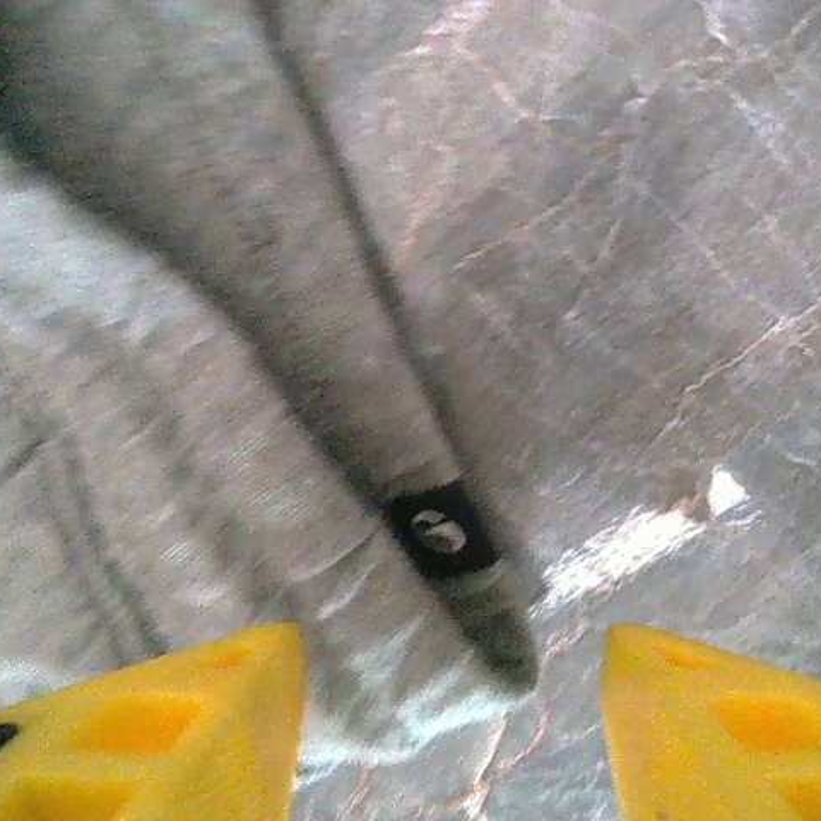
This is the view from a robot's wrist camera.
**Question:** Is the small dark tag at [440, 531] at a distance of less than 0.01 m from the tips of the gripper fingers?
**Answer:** No

